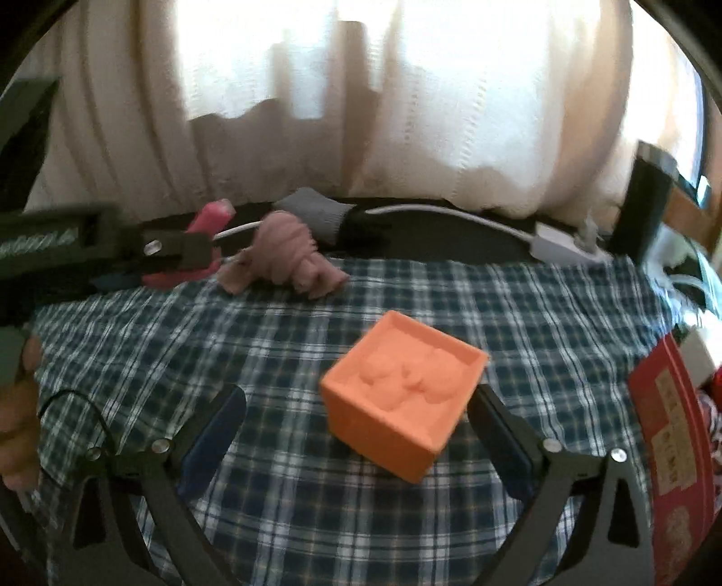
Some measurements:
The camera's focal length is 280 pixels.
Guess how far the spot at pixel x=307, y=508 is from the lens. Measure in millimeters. That's 109 mm.
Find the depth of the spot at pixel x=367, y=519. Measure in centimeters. The spot at pixel x=367, y=519 sits about 10.5 cm away.
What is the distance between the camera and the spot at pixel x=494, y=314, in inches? 8.0 in from the camera.
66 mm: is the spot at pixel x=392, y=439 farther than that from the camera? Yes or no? Yes.
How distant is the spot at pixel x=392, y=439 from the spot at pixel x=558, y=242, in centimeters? Roughly 29.0 cm.
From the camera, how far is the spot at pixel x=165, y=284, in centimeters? It's 13.0 cm away.
